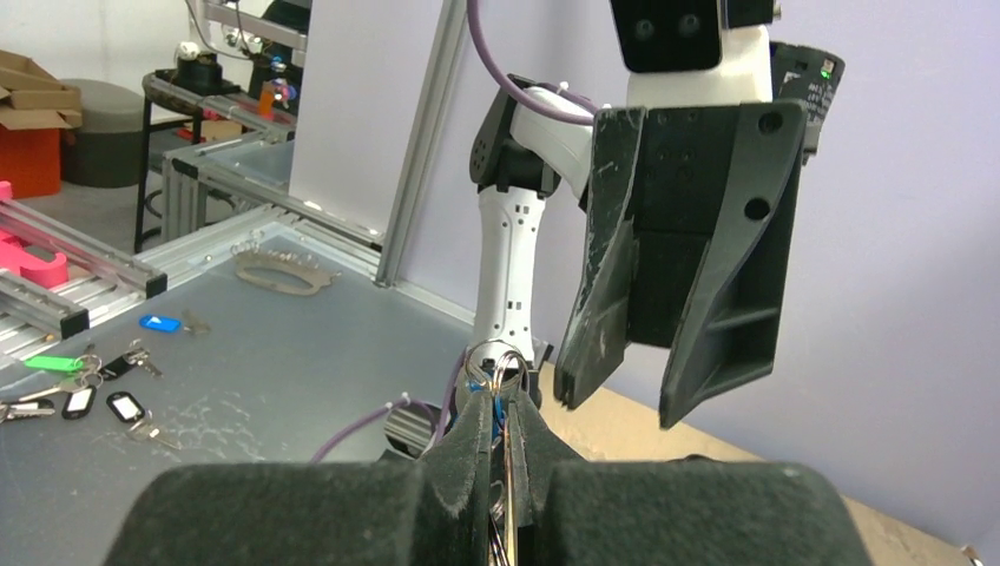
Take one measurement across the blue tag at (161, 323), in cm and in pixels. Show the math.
Real span: about 4.7 cm
Endpoints: (141, 319), (180, 328)
Span in the image = sqrt((180 - 141)^2 + (328 - 319)^2) = 40 px
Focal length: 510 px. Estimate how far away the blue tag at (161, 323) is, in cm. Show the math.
Depth = focal length * real span / span in the image = 510 * 4.7 / 40 = 59.9 cm
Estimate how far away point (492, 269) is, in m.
0.552
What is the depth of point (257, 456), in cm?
53.3
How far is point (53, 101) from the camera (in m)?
1.977
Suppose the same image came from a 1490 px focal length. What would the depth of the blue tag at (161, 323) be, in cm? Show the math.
Depth = focal length * real span / span in the image = 1490 * 4.7 / 40 = 175.1 cm
